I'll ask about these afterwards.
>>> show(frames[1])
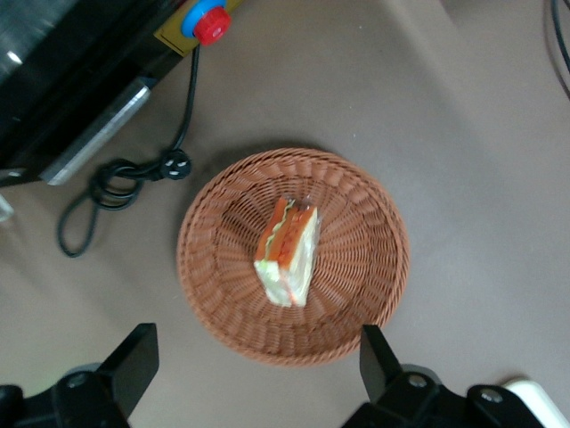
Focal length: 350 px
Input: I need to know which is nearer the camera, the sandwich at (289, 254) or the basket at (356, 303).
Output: The sandwich
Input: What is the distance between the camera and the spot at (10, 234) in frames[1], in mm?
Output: 485 mm
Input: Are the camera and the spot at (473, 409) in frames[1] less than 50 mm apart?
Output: No
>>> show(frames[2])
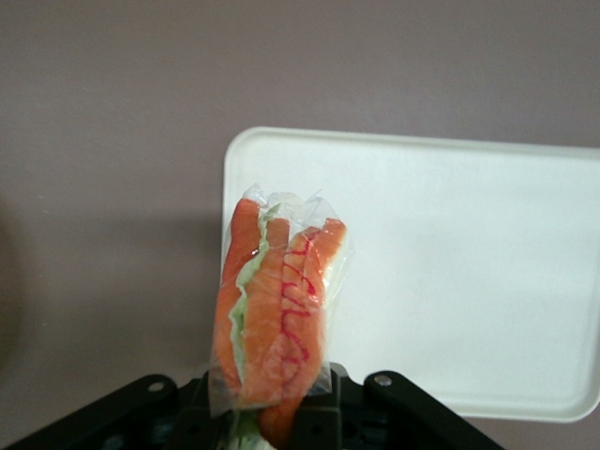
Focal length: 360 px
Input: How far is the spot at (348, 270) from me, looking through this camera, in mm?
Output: 350 mm
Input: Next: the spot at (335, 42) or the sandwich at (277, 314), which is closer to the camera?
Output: The sandwich at (277, 314)
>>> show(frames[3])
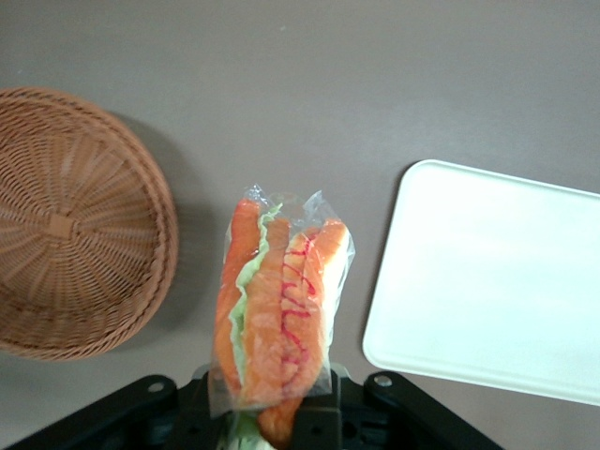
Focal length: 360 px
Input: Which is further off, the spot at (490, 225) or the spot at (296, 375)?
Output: The spot at (490, 225)
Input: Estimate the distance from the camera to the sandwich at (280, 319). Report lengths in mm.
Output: 108 mm
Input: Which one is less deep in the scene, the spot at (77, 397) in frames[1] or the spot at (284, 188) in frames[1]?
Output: The spot at (77, 397) in frames[1]
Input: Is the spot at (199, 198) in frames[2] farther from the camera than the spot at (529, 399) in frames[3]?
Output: No
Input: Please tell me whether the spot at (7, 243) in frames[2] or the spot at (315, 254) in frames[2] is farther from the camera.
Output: The spot at (7, 243) in frames[2]
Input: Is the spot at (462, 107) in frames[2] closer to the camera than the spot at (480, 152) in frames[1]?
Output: Yes
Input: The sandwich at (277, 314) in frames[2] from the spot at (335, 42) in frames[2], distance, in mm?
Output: 289 mm
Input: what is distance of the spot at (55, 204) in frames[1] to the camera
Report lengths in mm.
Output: 475 mm
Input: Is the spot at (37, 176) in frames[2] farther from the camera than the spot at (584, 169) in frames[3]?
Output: No
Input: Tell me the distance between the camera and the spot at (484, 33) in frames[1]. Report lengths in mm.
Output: 420 mm
